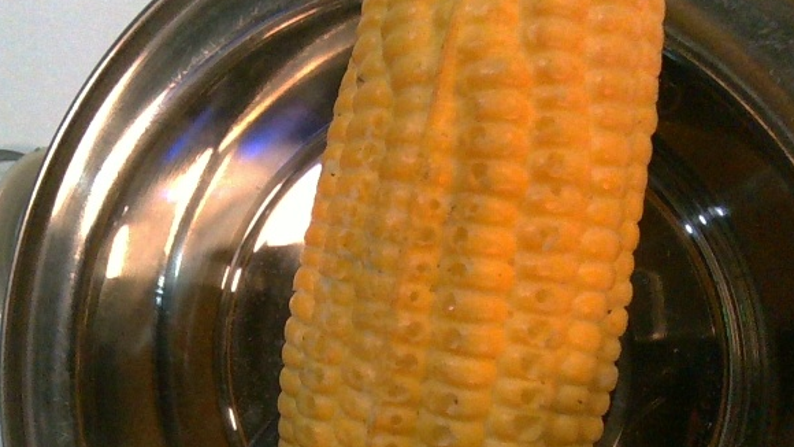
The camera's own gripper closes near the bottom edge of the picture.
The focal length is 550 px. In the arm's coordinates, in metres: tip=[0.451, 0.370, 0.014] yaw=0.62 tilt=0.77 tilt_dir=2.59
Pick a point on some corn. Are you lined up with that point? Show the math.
Corn: pixel (474, 311)
Going straight down, the gripper lands at: (407, 426)
Offset right in the image ≈ 0.018 m
Offset up in the image ≈ 0.015 m
Image right, in the arm's axes = (cos(yaw), sin(yaw)) = (cos(0.62), sin(0.62)) = (0.814, 0.581)
Image up, in the arm's axes = (-sin(yaw), cos(yaw)) = (-0.581, 0.814)
Move = offset right × image right + offset up × image up = 0.018 × (0.814, 0.581) + 0.015 × (-0.581, 0.814) = (0.006, 0.023) m
New position = tip + move = (0.451, 0.370) + (0.006, 0.023) = (0.457, 0.393) m
Distance to move = √(0.006² + 0.023²) = 0.024 m
Lined up (within 0.02 m)? 0.024 ≥ 0.02, so no
